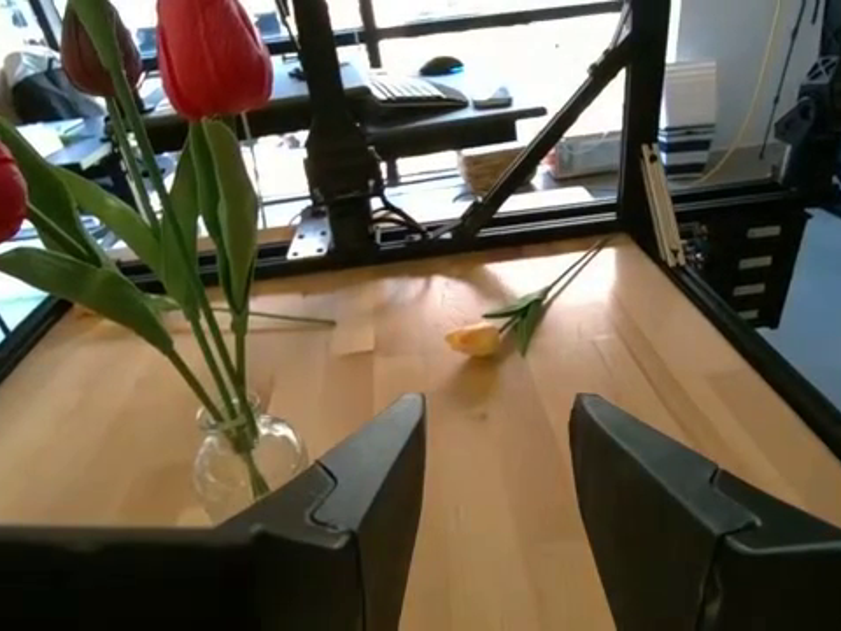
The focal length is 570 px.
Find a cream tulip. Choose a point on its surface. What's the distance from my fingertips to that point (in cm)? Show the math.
Where the fingertips would meet: at (500, 420), depth ≈ 11.0 cm
Cream tulip: at (479, 339), depth ≈ 53.3 cm
Forward = object depth − fingertip depth = 53.3 − 11.0 = 42.3 cm
Right of the fingertips ≈ 1.9 cm
Down from the fingertips ≈ -0.2 cm
Straight-line distance = √(forward² + right² + down²) = √(42.3² + 1.9² + (-0.2)²) = 42.3 cm
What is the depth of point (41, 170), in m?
0.193
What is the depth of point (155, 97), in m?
1.043
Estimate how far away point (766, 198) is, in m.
0.748
